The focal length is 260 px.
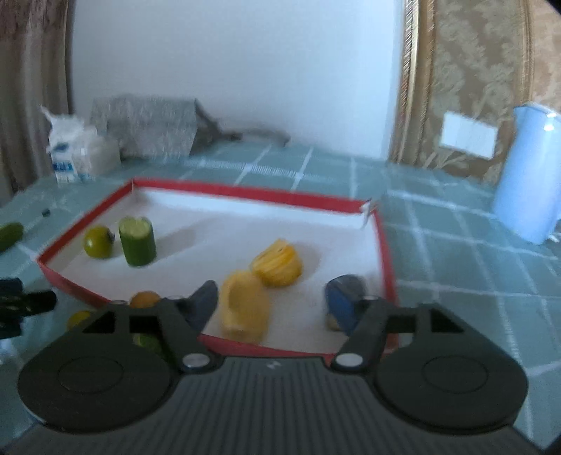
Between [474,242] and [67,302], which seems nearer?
[67,302]

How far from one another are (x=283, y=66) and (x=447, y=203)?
0.54m

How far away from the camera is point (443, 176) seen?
0.49m

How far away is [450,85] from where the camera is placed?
1.516 feet

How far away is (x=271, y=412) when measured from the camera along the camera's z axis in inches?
1.60

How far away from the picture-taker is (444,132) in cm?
52.3

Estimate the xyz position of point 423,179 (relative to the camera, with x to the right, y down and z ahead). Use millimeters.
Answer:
(309, -88, 468)

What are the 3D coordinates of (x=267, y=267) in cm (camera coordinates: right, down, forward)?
(-0.5, 3.7, 21.3)

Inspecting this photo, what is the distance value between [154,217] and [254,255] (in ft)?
0.47

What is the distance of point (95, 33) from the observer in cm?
64.1

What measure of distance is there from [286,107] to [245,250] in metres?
0.56

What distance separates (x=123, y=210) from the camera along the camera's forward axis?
1.008 ft

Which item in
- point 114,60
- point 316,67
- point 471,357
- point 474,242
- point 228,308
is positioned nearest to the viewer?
point 471,357

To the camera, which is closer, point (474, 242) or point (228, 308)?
point (228, 308)

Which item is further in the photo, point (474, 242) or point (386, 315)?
point (474, 242)

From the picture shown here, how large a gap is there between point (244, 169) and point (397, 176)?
29.1 cm

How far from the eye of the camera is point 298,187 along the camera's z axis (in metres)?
0.39

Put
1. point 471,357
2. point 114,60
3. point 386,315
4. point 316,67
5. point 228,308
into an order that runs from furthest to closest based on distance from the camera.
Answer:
point 114,60 > point 316,67 > point 228,308 > point 386,315 > point 471,357

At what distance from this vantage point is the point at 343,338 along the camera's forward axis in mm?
176

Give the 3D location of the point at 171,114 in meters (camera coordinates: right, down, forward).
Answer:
(-0.198, -0.211, 0.456)

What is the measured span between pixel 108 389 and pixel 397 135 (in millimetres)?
666

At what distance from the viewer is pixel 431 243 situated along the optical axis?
0.931ft

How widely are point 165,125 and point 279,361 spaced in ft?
1.69
